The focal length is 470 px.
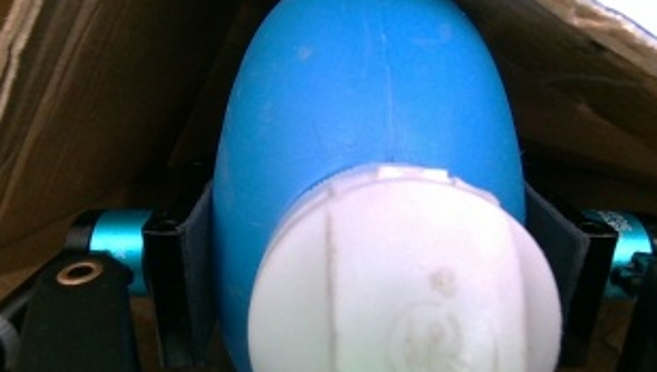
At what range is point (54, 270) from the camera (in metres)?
0.070

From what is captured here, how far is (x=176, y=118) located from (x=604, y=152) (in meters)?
0.163

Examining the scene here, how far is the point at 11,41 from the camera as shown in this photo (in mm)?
69

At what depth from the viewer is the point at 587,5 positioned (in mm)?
69

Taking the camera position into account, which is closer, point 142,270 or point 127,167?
point 142,270

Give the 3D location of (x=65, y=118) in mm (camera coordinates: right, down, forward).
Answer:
(-56, -14, 97)

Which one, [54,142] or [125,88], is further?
[125,88]

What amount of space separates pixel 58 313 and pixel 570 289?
7.9 centimetres

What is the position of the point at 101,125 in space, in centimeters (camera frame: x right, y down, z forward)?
(-6.0, -1.6, 12.0)

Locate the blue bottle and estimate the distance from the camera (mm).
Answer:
(367, 112), 67 mm

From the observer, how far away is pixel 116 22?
0.099 meters

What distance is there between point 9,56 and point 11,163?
23 millimetres

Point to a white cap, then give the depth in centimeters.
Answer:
(403,293), 5.5 centimeters

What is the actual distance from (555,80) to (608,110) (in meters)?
0.013

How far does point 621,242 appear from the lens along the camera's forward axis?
81 mm

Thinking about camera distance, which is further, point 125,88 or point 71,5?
point 125,88

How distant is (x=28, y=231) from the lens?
4.17 inches

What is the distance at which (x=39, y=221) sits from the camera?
0.110 meters

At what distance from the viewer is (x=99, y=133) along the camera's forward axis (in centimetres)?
12.1
